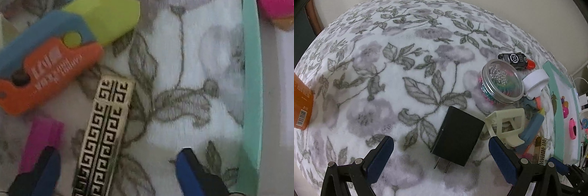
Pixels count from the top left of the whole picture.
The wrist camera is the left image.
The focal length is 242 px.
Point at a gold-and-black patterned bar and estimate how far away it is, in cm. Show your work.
Pixel: (102, 145)
Endpoints: (82, 140), (119, 150)
Apparent span = sqrt((119 - 82)**2 + (150 - 140)**2) = 38 px
Physical span ~ 2.0 cm
Distance from the camera = focal length * physical span / apparent span = 242 * 2.0 / 38 = 12.7 cm
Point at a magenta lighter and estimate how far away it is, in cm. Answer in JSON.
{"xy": [40, 138], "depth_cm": 13.5}
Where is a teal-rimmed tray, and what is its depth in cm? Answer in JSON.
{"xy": [250, 55], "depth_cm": 12.9}
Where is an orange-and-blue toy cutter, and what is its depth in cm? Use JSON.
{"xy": [57, 61], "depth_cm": 13.4}
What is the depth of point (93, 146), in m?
0.126
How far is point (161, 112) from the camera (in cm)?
14.2
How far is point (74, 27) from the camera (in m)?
0.131
